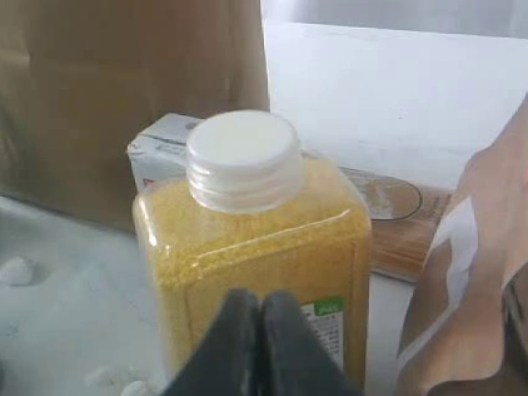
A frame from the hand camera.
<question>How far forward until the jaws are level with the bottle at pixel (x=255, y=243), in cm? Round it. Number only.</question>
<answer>9</answer>
